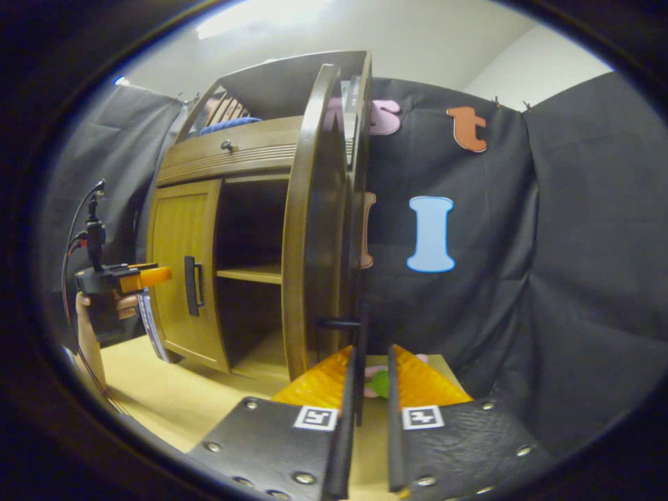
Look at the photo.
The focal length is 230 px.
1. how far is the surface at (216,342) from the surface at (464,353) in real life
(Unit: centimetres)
90.1 centimetres
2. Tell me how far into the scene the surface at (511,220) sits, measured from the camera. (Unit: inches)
26.7 inches
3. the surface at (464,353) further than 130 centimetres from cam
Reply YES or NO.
NO
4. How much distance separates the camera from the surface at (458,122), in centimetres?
70.9 centimetres
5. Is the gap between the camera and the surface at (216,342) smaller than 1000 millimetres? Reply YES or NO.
YES
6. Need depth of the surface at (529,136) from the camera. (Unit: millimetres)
629 millimetres
